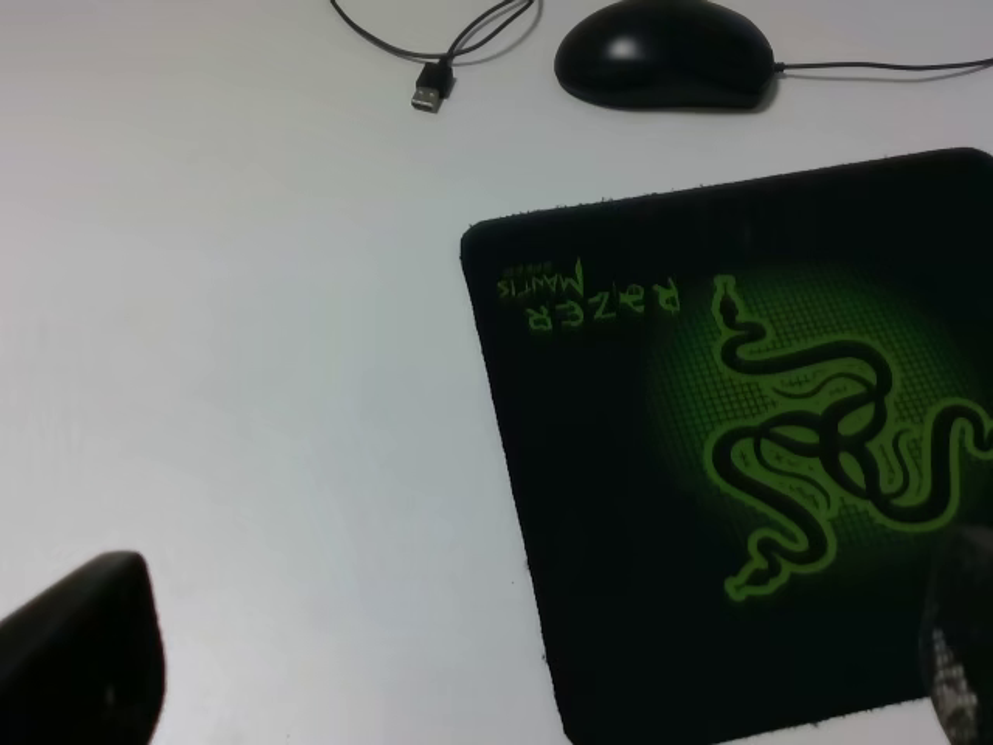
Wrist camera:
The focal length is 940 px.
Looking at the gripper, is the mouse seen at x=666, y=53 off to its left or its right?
Right, no doubt.
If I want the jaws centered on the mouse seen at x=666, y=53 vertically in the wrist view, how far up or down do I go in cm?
Estimate: 3.9cm up.
